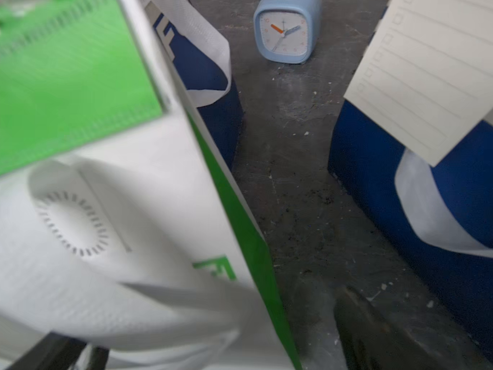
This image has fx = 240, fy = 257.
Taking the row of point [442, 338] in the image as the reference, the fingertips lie above it.
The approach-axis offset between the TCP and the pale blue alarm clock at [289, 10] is 31.3 centimeters.
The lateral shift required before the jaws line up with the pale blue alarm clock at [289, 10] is 7.7 centimeters to the right.
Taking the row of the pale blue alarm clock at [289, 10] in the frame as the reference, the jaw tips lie below it.
